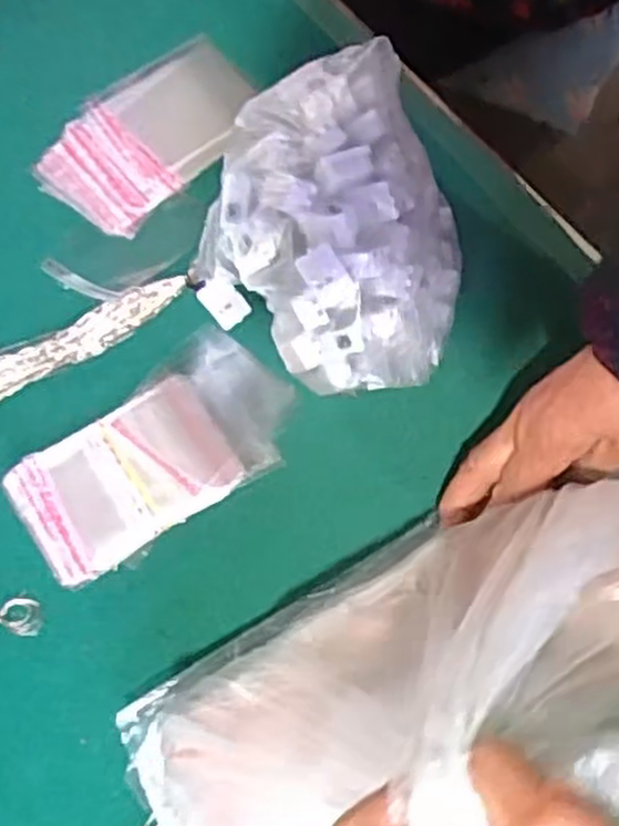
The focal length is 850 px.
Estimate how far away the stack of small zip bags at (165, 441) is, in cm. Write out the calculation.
Edges: (37, 547), (275, 375)
Actual size ≈ 16.4 cm
Size in pixels = √((275 - 37)² + (547 - 375)²) = 294 px
Depth = focal length · actual size / size in pixels = 850 · 16.4 / 294 = 47.4 cm
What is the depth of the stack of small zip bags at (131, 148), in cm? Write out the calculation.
Edges: (70, 207), (229, 60)
Actual size ≈ 13.5 cm
Size in pixels = √((229 - 70)² + (207 - 60)²) = 217 px
Depth = focal length · actual size / size in pixels = 850 · 13.5 / 217 = 52.9 cm
